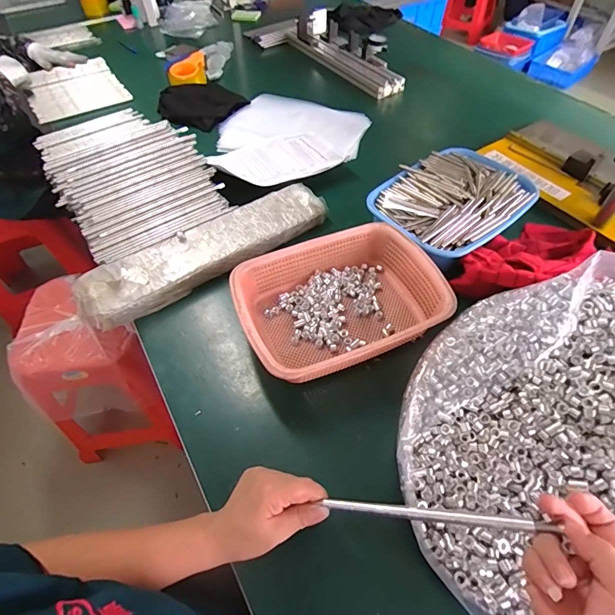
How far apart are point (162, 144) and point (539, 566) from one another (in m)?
0.85

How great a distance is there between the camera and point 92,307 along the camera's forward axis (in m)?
0.60

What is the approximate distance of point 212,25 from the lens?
1.37 metres

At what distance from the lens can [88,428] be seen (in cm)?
103.7

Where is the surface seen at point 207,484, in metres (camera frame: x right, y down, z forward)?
(-0.123, 0.218, 0.477)

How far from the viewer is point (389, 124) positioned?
104.1cm

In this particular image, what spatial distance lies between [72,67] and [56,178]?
2.314 feet

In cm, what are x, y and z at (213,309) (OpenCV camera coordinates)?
(-15.4, 0.4, 63.7)

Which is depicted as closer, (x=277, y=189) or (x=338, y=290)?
(x=338, y=290)

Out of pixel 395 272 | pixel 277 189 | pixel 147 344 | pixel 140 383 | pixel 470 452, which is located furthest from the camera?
pixel 140 383

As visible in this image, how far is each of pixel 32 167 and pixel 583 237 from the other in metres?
1.28

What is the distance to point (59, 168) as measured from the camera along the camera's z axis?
27.76 inches

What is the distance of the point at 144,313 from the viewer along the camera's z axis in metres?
0.62

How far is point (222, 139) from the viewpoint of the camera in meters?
0.94

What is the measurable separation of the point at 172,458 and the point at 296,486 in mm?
908

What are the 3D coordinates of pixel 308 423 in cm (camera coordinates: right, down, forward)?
(0.2, 15.8, 52.5)

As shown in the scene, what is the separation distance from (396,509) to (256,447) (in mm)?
197

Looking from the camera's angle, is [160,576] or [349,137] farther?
[349,137]

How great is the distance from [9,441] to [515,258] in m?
1.46

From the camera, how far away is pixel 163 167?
0.74 meters

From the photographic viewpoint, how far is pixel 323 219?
2.467ft

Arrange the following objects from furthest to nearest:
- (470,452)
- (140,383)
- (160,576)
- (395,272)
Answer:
(140,383)
(395,272)
(470,452)
(160,576)

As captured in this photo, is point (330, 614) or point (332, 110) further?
point (332, 110)
